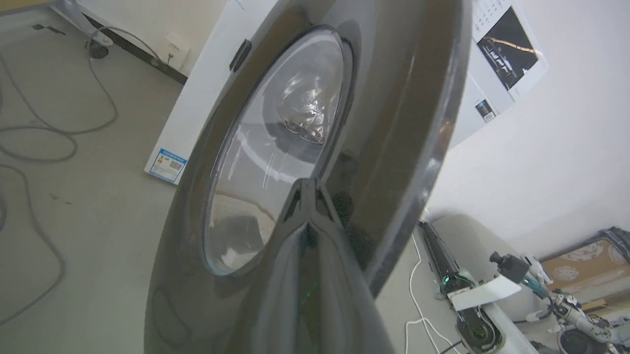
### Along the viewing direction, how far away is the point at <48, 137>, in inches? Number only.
21

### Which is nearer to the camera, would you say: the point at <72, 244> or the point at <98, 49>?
point at <72, 244>

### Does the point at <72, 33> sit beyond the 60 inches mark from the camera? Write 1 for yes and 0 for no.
0

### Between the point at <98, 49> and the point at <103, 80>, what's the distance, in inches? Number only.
6

